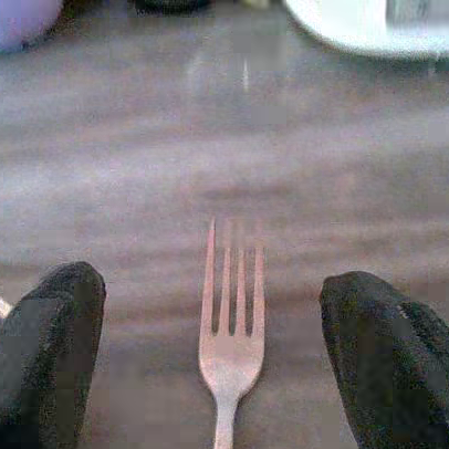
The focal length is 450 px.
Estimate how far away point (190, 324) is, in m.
0.170
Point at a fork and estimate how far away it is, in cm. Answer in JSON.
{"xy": [230, 356], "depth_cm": 15.8}
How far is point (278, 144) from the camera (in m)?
0.250
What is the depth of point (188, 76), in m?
0.321
